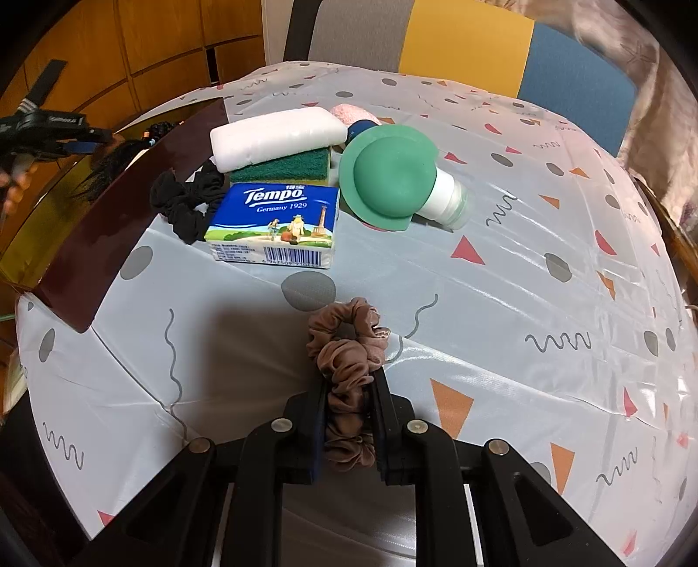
1. What is the distance between the camera and pixel (511, 294)? Reply in plain English.
In camera coordinates, pixel (511, 294) has a depth of 0.15 metres.
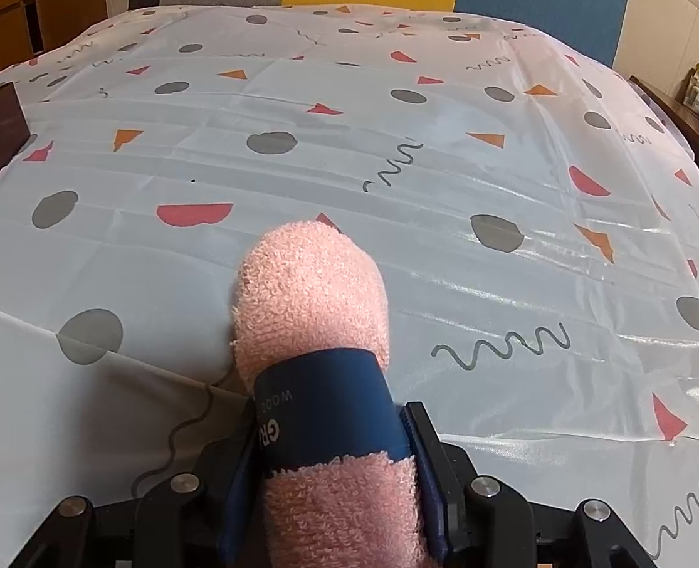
2. What is the distance between the camera and pixel (177, 36)? Reply in plain English.
In camera coordinates, pixel (177, 36) has a depth of 0.41 metres.
